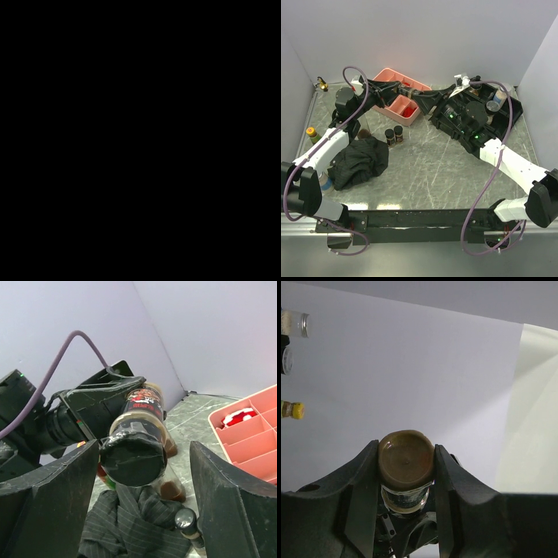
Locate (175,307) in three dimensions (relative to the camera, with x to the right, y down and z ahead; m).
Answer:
(0.112, -0.336, 0.672)

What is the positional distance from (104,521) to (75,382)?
42.2cm

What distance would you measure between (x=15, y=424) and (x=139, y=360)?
1.939ft

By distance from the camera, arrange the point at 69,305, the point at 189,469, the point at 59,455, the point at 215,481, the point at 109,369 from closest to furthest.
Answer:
the point at 215,481
the point at 109,369
the point at 59,455
the point at 189,469
the point at 69,305

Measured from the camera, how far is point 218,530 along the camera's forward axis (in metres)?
0.08

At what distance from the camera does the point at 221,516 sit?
0.08m

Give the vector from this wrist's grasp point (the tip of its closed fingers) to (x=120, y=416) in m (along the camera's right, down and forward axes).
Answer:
(-0.015, -0.020, 0.008)

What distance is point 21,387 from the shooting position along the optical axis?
27.5 centimetres

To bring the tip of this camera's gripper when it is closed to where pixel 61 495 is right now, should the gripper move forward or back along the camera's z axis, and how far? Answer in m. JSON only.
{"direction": "back", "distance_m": 0.055}

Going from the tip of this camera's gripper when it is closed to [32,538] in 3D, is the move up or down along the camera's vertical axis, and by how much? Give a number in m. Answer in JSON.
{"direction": "down", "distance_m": 0.020}

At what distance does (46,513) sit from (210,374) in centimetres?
75.9

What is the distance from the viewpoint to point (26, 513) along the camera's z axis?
0.229ft

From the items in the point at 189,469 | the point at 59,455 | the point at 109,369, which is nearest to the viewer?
the point at 109,369

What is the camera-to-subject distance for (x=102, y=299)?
690 mm

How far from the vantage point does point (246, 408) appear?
579 mm

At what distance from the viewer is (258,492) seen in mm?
65

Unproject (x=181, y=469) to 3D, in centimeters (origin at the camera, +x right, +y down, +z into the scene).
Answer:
(11.8, 13.6, 61.6)

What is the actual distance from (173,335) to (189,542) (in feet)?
2.04

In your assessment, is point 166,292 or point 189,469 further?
point 166,292

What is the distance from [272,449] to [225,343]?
12.36 inches

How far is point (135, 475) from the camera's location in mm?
138

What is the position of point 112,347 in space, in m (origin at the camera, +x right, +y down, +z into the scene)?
(-0.084, -0.235, 0.744)

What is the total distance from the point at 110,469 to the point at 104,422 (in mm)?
127

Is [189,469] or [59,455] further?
[189,469]

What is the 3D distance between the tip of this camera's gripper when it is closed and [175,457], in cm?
52.9

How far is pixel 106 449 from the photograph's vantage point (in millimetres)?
134

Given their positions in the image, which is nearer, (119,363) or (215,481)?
(215,481)
